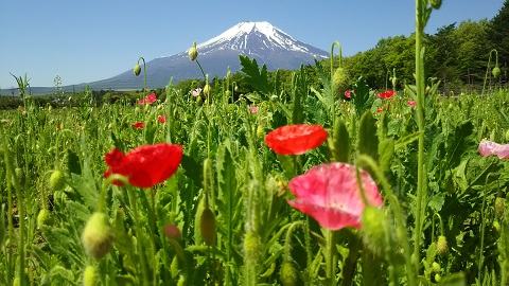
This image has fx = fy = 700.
The flower bud at (98, 235) is how far from the camera?
16.0 inches
State how much farther from the camera the spot at (186, 194) is than the spot at (326, 184).
6.9 inches
Please tell me the depth of the red flower in bloom at (333, 195) as seen from the camera.
17.8 inches
Find the depth of the spot at (232, 194).
21.6 inches
i need the depth for the spot at (97, 235)
16.0 inches
dist the spot at (186, 194) to the red flower in bloom at (333, 195)?
7.9 inches
